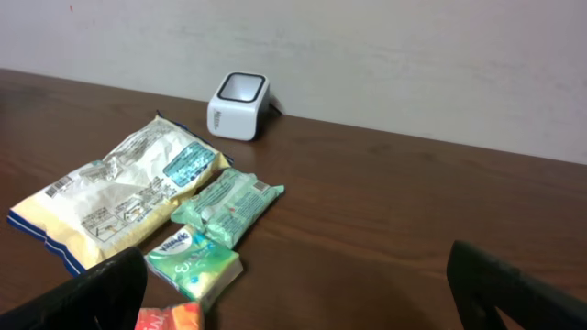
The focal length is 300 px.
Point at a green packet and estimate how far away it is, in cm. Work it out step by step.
Location: (223, 210)
Endpoints: (209, 186), (250, 224)
Size in pixels = √((250 - 209)² + (224 - 186)²) = 56 px
Real size ≈ 6.5 cm
Distance = focal length · real size / size in pixels = 300 · 6.5 / 56 = 34.8 cm
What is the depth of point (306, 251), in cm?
31.1
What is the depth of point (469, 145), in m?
0.556
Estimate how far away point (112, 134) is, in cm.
50.6
